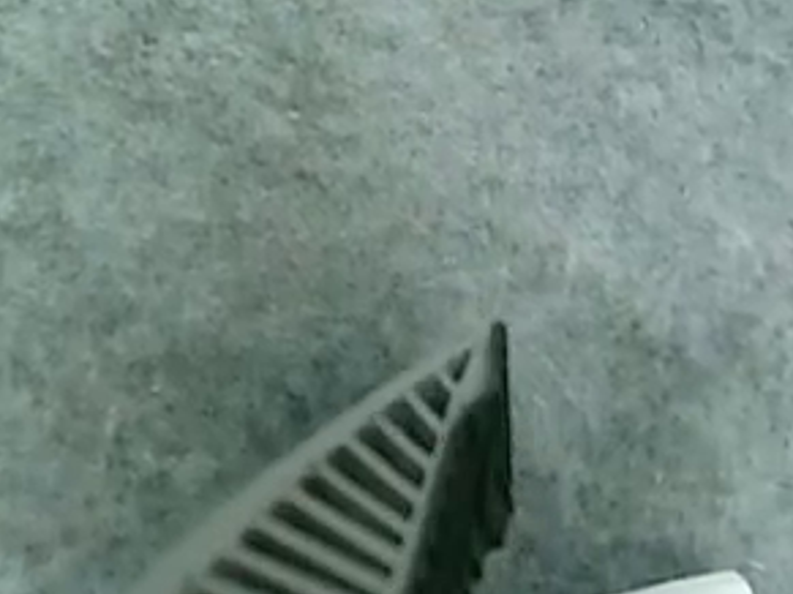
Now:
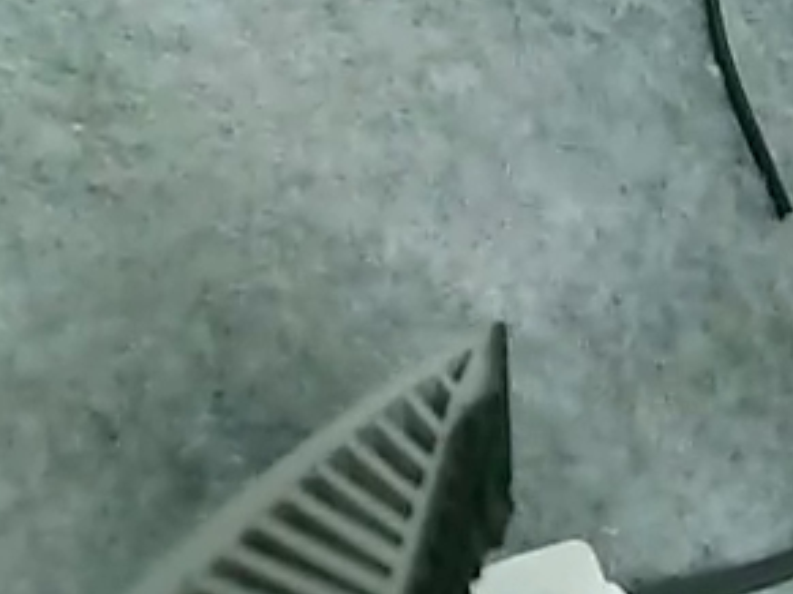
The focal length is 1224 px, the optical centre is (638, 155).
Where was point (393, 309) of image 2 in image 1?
[569, 321]
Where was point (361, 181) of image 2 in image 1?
[547, 191]
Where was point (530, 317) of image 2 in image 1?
[696, 343]
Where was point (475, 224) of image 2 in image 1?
[648, 244]
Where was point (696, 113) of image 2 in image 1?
out of view
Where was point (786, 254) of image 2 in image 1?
out of view
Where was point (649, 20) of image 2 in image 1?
out of view
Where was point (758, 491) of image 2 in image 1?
out of view
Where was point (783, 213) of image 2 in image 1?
out of view
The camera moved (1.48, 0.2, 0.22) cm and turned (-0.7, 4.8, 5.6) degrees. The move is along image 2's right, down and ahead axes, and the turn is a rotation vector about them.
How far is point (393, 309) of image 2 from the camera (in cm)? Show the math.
Match in image 1: (569, 321)
Lens distortion: small
Corrected for the turn = (569, 321) rotated by (0.7, -4.8, -5.6) degrees = (482, 318)
Parallax in x = 482 - 393 = 89 px
Pixels from centre = 482 - 638 = -156 px
Depth = (focal length × move right - pixels from centre × move ahead) / parallax = (1224 × 1.48 - (-156) × 0.22) / 89 = (1811.52 - (-34.32)) / 89 = 1845.84 / 89 = 20.7 cm
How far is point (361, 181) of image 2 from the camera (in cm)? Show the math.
Match in image 1: (547, 191)
Lens distortion: small
Corrected for the turn = (547, 191) rotated by (0.7, -4.8, -5.6) degrees = (446, 190)
Parallax in x = 446 - 361 = 85 px
Pixels from centre = 446 - 638 = -192 px
Depth = (focal length × move right - pixels from centre × move ahead) / parallax = (1224 × 1.48 - (-192) × 0.22) / 85 = (1811.52 - (-42.24)) / 85 = 1853.76 / 85 = 21.8 cm
